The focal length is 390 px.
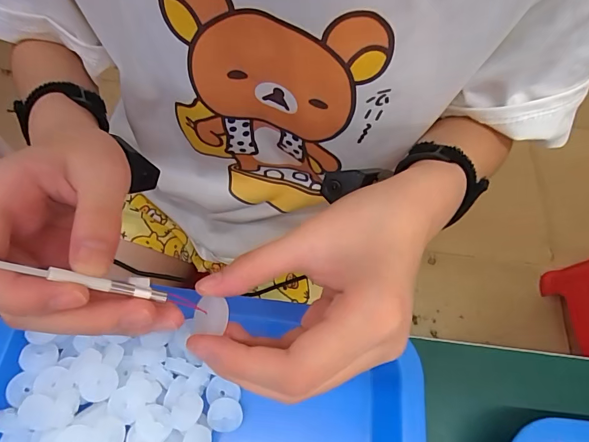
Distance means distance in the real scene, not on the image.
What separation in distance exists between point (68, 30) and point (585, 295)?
3.760 feet

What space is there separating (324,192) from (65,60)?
25.6 centimetres

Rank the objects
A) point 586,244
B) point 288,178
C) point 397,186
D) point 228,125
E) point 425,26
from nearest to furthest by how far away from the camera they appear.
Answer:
1. point 397,186
2. point 425,26
3. point 228,125
4. point 288,178
5. point 586,244

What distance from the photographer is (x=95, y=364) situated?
22.7cm

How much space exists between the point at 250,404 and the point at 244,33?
24.6 cm

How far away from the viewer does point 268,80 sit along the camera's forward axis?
0.30 meters

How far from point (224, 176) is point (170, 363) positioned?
23.6 cm

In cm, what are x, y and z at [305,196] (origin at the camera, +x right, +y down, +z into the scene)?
(1.2, -2.8, 44.4)

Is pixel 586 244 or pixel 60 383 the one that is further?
pixel 586 244

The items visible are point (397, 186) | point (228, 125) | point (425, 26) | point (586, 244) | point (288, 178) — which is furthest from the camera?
point (586, 244)

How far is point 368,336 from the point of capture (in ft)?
0.49

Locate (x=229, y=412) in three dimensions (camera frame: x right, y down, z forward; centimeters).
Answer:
(-4.0, 11.7, 23.6)

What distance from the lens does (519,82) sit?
285mm

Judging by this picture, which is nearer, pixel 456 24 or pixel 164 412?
pixel 164 412

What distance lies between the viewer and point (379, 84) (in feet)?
0.93

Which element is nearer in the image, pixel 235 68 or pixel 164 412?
pixel 164 412

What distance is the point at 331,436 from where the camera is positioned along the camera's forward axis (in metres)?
0.24

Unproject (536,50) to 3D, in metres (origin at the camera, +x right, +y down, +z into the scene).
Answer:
(0.153, -0.109, 0.261)

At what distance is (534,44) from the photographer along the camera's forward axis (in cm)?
25.9

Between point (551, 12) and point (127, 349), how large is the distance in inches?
12.86

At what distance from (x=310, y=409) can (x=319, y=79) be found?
0.23m

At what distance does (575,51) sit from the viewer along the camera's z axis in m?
0.27

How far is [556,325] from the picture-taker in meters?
1.08
